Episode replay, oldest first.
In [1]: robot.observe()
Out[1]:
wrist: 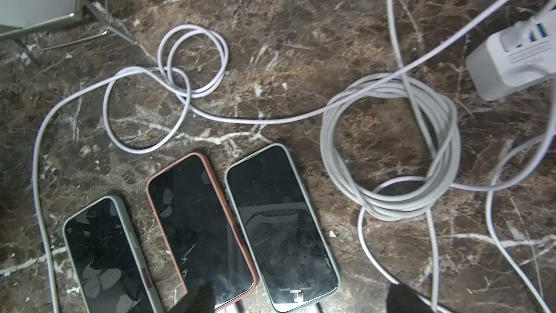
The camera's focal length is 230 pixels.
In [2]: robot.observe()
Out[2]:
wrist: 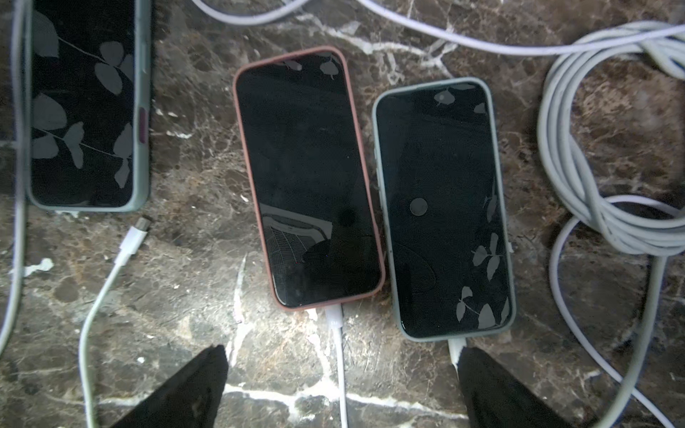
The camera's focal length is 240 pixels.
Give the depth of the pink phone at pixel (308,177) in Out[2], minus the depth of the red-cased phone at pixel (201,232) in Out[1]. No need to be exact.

-9 cm

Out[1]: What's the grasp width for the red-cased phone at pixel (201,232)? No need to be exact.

8 cm

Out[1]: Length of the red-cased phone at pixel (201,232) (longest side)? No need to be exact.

15 cm

